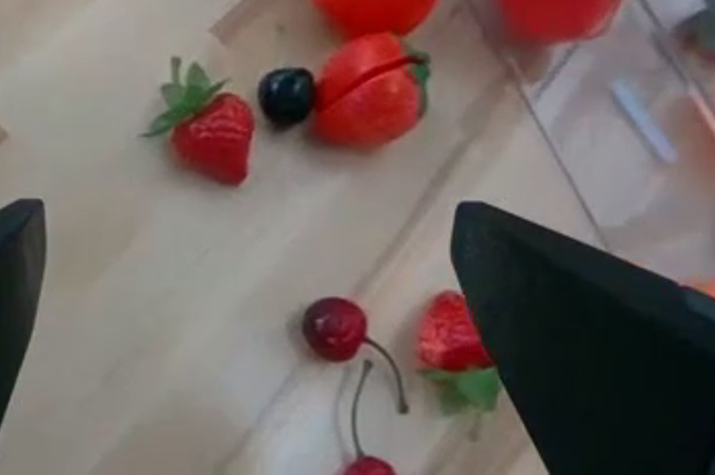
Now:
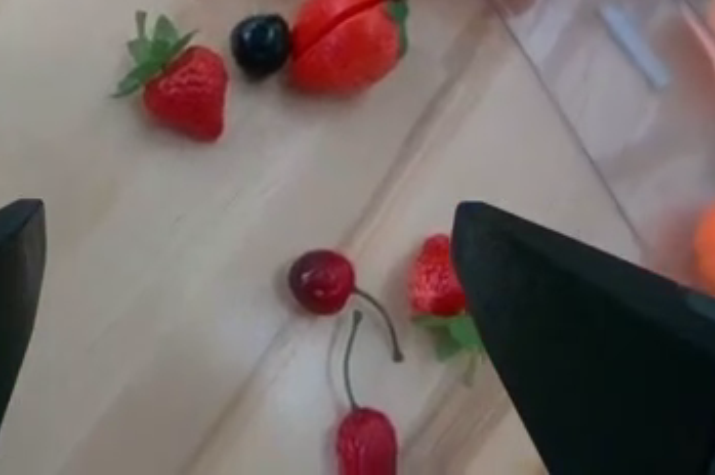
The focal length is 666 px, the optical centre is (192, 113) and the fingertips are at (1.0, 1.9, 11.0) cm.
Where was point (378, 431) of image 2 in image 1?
out of view
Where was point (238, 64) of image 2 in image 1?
[264, 113]
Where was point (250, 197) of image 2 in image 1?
[269, 242]
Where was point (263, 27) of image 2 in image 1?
[290, 79]
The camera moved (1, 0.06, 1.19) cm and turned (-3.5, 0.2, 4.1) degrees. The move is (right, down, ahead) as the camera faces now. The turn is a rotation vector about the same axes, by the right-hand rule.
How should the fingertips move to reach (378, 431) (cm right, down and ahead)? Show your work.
In image 1: out of view, so can't triangulate
Estimated depth ≈ 21.6 cm
Right of the camera = (x - centre x) × depth / focal length = (378 - 192) × 21.6 / 666 = 6.0 cm
Down from the camera = (y - centre y) × depth / focal length = (431 - 113) × 21.6 / 666 = 10.3 cm
Offset = (right, down, depth) - fingertips = (6.0, 10.3, 21.6) - (1.0, 1.9, 11.0) = (5.0, 8.4, 10.6) cm
Would the fingertips close on that exact spot? no
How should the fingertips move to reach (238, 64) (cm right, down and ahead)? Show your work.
In image 1: (264, 113)
Lens distortion: small
Corrected for the turn = (264, 113) rotated by (3.5, -0.2, -4.1) degrees = (260, 67)
Disparity in x = 260 - 238 = 22 px
Pixels from centre = 260 - 192 = 68 px
Depth = (focal length × move right - pixels from centre × move ahead) / disparity = (666 × 1 - 68 × 1.19) / 22 = (666 - 80.92) / 22 = 585.08 / 22 = 26.6 cm
Right of the camera = (x - centre x) × depth / focal length = (238 - 192) × 26.6 / 666 = 1.8 cm
Down from the camera = (y - centre y) × depth / focal length = (64 - 113) × 26.6 / 666 = -2.0 cm
Offset = (right, down, depth) - fingertips = (1.8, -2.0, 26.6) - (1.0, 1.9, 11.0) = (0.8, -3.9, 15.6) cm
Would the fingertips close on that exact spot? no
